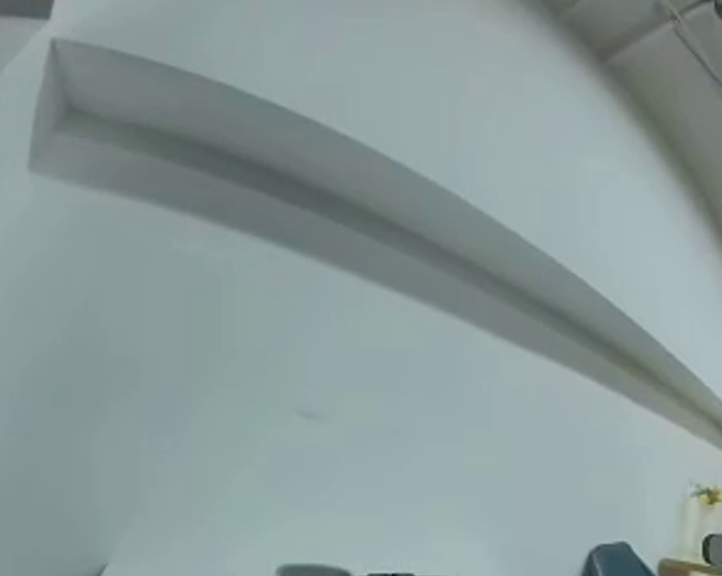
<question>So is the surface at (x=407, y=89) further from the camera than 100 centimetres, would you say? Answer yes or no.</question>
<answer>no</answer>
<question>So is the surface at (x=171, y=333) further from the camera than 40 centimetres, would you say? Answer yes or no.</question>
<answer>yes</answer>
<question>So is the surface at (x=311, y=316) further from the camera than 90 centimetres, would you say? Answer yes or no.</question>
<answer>no</answer>
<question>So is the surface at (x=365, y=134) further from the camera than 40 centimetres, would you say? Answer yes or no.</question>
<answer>yes</answer>
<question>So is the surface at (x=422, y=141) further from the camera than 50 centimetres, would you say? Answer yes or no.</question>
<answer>yes</answer>
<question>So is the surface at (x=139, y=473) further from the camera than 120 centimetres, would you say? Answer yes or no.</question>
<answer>no</answer>
